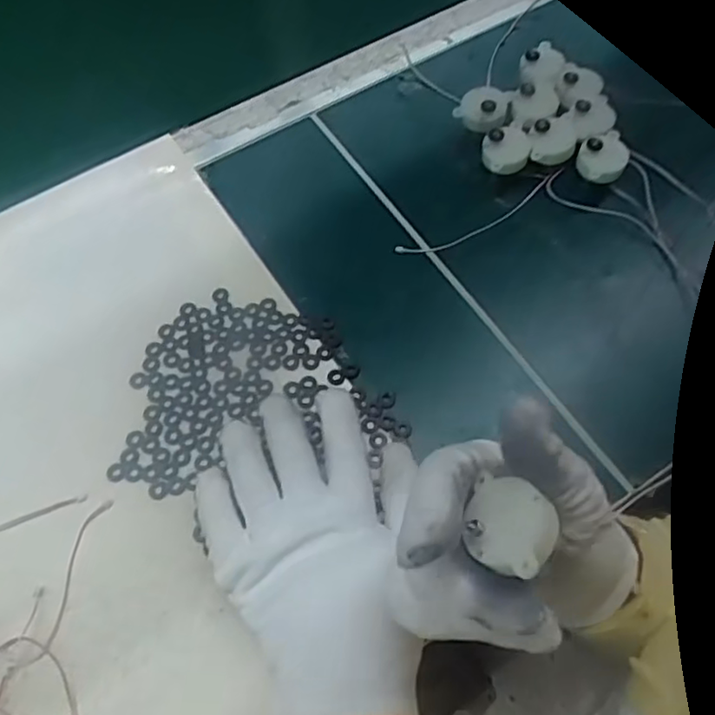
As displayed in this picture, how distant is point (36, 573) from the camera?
351 millimetres

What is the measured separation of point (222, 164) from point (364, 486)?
0.269 metres

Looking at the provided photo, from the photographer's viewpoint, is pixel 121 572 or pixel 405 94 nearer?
pixel 121 572

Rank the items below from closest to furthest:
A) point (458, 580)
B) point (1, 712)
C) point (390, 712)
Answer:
1. point (458, 580)
2. point (390, 712)
3. point (1, 712)

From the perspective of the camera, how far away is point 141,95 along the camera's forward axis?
3.255 feet

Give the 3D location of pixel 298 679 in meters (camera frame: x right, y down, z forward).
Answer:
(-0.025, 0.140, 0.284)

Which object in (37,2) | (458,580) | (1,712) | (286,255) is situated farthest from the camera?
(37,2)

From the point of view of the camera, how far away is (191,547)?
0.358 meters

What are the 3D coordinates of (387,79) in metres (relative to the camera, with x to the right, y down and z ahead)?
(0.024, -0.223, 0.525)

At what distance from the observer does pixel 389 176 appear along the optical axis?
1.534ft

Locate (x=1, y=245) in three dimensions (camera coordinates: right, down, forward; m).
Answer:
(-0.244, -0.076, 0.449)

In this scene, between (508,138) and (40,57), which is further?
(40,57)

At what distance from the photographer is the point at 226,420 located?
390 mm

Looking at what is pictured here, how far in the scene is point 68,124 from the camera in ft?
3.482

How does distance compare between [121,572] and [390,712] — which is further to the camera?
[121,572]

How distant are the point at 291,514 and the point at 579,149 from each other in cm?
31.7

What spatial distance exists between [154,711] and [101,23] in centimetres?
81.7

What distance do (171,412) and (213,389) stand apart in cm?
2.8

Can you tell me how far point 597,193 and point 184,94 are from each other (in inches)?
29.99

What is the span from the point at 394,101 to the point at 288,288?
0.190 m

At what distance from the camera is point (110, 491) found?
371mm

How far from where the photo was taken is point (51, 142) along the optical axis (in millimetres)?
1110

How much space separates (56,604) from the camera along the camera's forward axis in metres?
0.344
